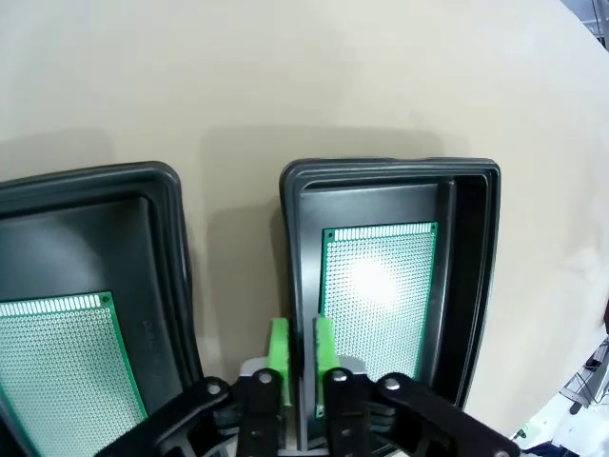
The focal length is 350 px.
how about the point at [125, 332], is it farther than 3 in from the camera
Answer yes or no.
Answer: yes
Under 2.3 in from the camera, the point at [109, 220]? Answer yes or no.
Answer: no
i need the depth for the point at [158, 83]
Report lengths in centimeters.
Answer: around 12.0 cm
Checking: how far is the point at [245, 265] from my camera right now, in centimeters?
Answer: around 15.2 cm
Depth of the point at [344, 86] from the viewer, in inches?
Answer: around 6.3 in
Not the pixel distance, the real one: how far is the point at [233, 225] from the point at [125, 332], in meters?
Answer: around 0.075 m
